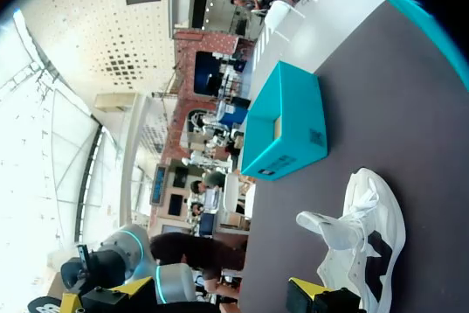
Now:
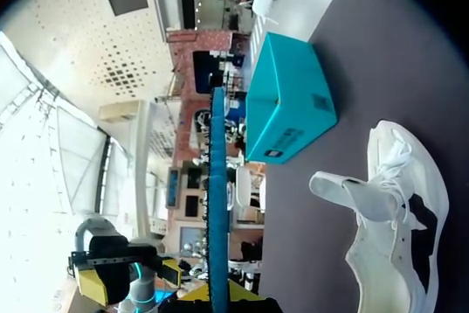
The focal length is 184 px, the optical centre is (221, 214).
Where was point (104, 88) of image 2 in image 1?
[103, 76]
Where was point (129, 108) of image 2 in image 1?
[125, 100]
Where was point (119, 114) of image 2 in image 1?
[114, 104]
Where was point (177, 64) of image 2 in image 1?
[179, 61]
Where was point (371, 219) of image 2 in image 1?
[335, 248]
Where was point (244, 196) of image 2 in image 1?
[230, 202]
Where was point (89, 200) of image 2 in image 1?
[74, 188]
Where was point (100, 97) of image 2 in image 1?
[98, 85]
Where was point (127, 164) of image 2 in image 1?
[115, 156]
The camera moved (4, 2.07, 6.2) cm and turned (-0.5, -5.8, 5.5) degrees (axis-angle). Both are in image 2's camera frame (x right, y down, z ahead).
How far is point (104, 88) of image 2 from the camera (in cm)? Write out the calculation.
Same point in image 1: (103, 76)
Lens distortion: too large to triangulate
Depth ≈ 477.2 cm
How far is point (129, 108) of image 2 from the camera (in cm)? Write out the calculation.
Same point in image 1: (125, 100)
Lens distortion: too large to triangulate
Depth ≈ 580.5 cm
